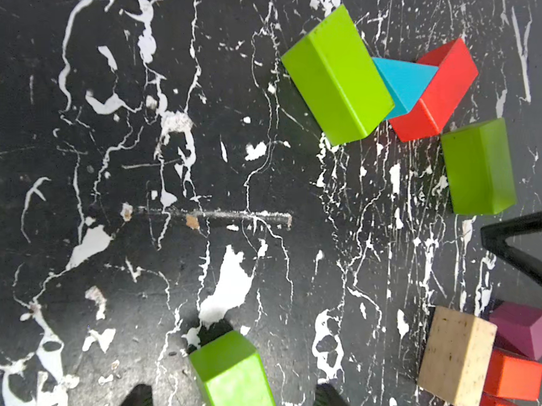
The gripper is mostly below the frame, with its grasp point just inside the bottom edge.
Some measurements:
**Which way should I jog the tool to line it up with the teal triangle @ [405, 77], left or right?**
right

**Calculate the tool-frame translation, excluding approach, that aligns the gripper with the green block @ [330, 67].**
1.9 inches right, 3.3 inches up

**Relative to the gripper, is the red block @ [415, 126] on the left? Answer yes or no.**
no

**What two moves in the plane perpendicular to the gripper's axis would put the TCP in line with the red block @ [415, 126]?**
4.6 inches right, 2.0 inches up

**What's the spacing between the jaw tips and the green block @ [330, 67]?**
around 5.9 inches

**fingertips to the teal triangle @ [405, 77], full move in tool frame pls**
3.9 inches right, 3.1 inches up, 5.3 inches forward

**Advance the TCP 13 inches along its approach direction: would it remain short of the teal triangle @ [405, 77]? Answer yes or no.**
no

